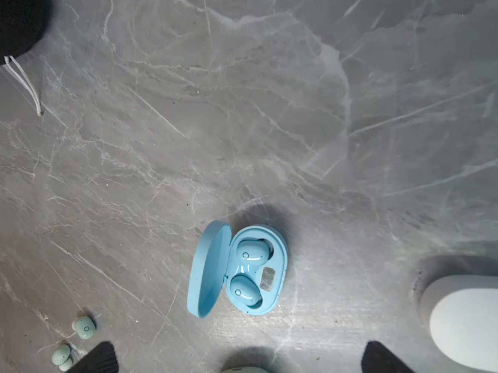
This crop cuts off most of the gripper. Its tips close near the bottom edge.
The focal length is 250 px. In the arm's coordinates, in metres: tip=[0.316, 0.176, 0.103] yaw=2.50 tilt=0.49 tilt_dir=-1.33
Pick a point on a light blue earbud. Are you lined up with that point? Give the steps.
Light blue earbud: pixel (243, 289)
Spot straight below the gripper: (278, 278)
Offset right in the image: about -0.022 m
Offset up in the image: about -0.010 m
Image right, in the arm's axes = (cos(yaw), sin(yaw)) = (cos(2.50), sin(2.50)) = (-0.801, 0.598)
Image up, in the arm's axes = (-sin(yaw), cos(yaw)) = (-0.598, -0.801)
Move = offset right * image right + offset up * image up = -0.022 * (-0.801, 0.598) + (-0.010) * (-0.598, -0.801) = (0.024, -0.005) m
Target = tip + move = (0.316, 0.176) + (0.024, -0.005) = (0.340, 0.171) m
Length of the move = sqrt(0.024^2 + (-0.005)^2) = 0.025 m
Lined up (within 0.02 m)? 0.025 >= 0.02, so no
